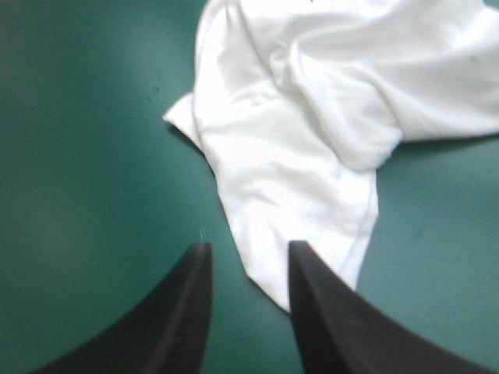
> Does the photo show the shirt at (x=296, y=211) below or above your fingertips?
above
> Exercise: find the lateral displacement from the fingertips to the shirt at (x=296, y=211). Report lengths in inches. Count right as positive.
1.3
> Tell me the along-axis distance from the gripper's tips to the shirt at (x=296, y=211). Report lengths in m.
0.131
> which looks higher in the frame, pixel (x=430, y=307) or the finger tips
the finger tips
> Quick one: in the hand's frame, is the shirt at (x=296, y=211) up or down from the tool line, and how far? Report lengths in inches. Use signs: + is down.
1.9
